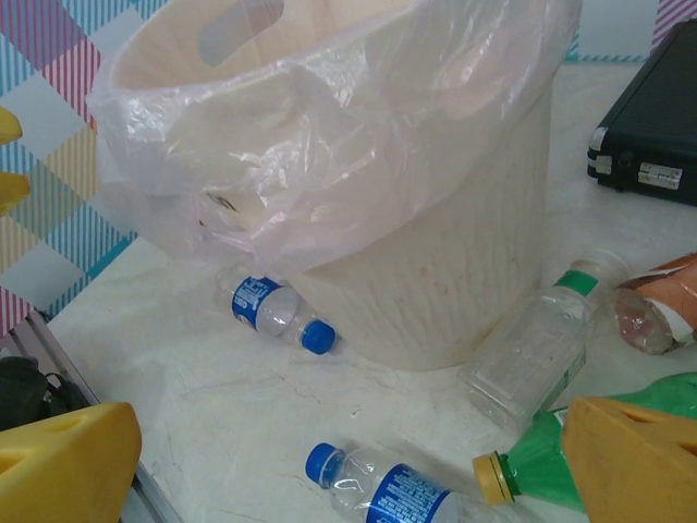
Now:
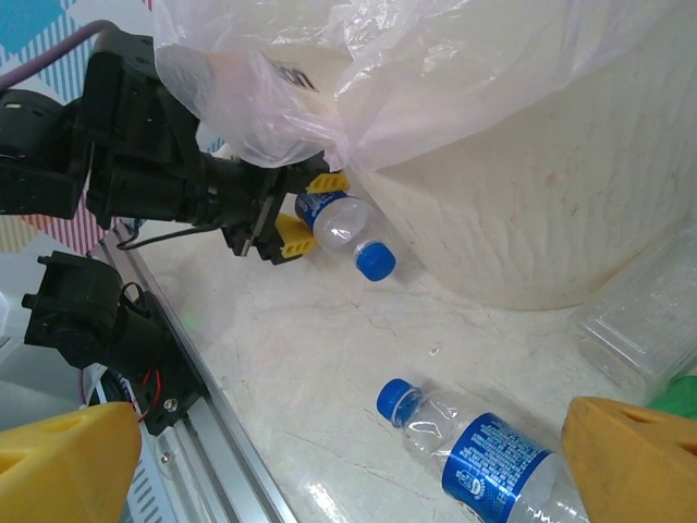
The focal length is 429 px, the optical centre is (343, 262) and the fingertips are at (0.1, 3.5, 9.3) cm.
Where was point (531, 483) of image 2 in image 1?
[438, 520]
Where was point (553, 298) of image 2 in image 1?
[446, 357]
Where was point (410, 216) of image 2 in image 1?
[321, 300]
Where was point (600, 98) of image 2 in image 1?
[444, 217]
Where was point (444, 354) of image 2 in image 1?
[363, 416]
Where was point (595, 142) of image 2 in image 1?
[448, 244]
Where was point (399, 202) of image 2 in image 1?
[311, 289]
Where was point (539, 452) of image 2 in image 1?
[442, 492]
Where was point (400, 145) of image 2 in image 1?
[302, 261]
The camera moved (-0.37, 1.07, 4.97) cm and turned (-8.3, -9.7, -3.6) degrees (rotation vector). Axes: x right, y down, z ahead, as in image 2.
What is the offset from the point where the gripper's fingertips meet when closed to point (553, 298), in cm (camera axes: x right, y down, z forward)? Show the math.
Same point in image 1: (446, 357)
Lens distortion: small
With the camera's turn undone = (446, 357) rotated by (8.3, 9.7, 3.6) degrees = (519, 306)
Parallax in x = 519 - 553 = -34 px
Pixels from centre = 519 - 343 = 176 px
Depth = (focal length × move right - pixels from centre × move ahead) / parallax = (429 × (-0.37) - 176 × 4.97) / (-34) = (-158.73 - 874.72) / (-34) = -1033.45 / (-34) = 30.4 cm
Right of the camera ≈ 15.0 cm
Down from the camera ≈ 2.5 cm
Offset = (right, down, depth) - fingertips = (15.0, 2.5, 30.4) - (0.1, 3.5, 9.3) = (14.9, -1.0, 21.1) cm
Would closing now pinch that exact spot? no
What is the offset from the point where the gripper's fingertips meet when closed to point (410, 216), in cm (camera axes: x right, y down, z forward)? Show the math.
Same point in image 1: (321, 300)
Lens distortion: small
With the camera's turn undone = (321, 300) rotated by (8.3, 9.7, 3.6) degrees = (394, 238)
Parallax in y = 238 - 216 = 22 px
Pixels from centre = 238 - 262 = -24 px
Depth = (focal length × move down - pixels from centre × move ahead) / parallax = (429 × 1.07 - (-24) × 4.97) / 22 = (459.03 - (-119.28)) / 22 = 578.31 / 22 = 26.3 cm
Right of the camera = (x - centre x) × depth / focal length = (410 - 343) × 26.3 / 429 = 4.1 cm
Down from the camera = (y - centre y) × depth / focal length = (216 - 262) × 26.3 / 429 = -2.8 cm
Offset = (right, down, depth) - fingertips = (4.1, -2.8, 26.3) - (0.1, 3.5, 9.3) = (4.0, -6.3, 17.0) cm
Would closing now pinch that exact spot? no
